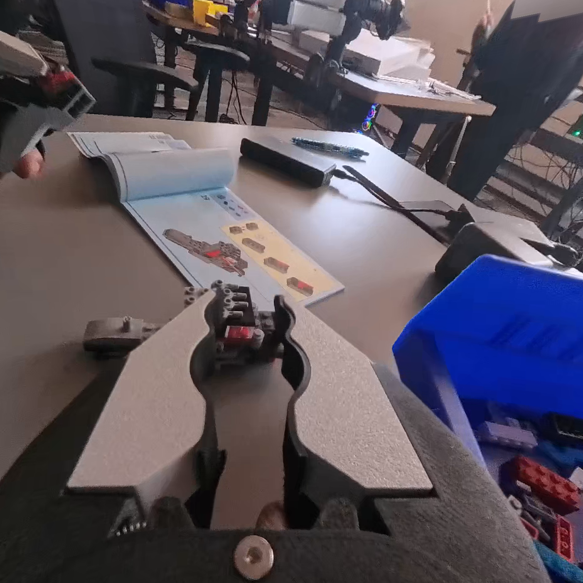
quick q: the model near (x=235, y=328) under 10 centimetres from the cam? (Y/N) N
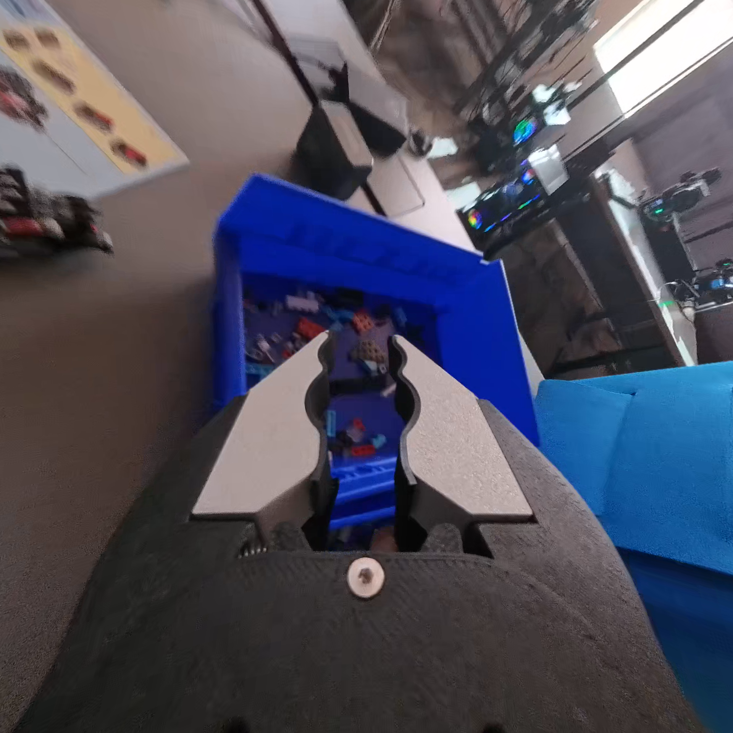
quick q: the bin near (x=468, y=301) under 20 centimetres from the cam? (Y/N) N
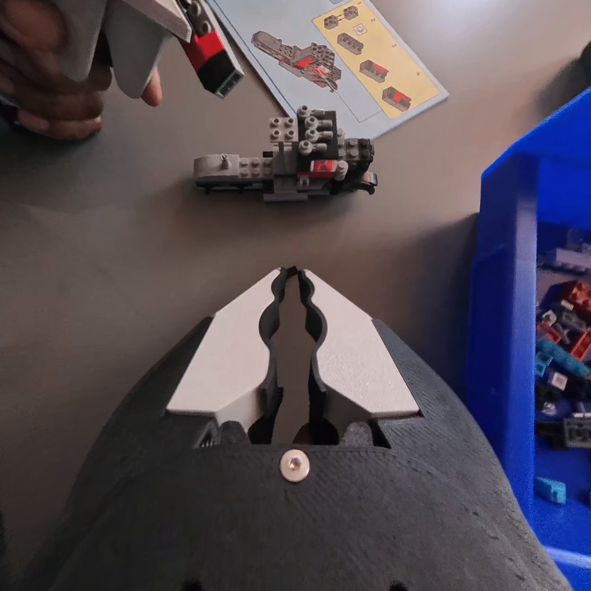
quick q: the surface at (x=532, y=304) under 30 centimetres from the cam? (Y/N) Y
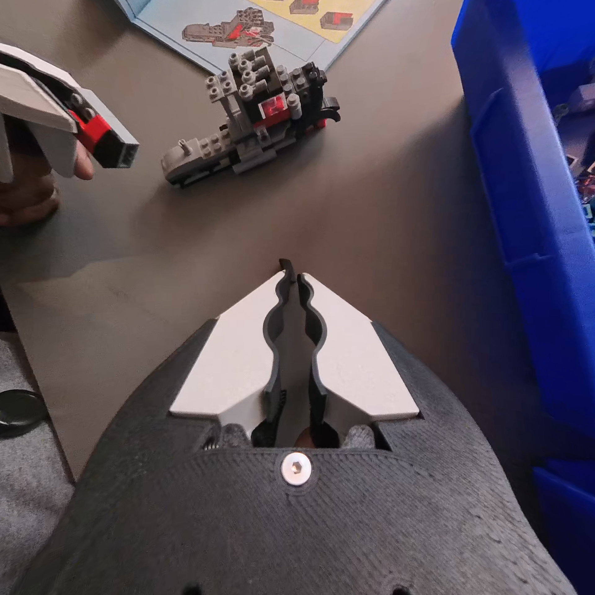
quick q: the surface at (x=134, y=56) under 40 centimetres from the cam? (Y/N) Y
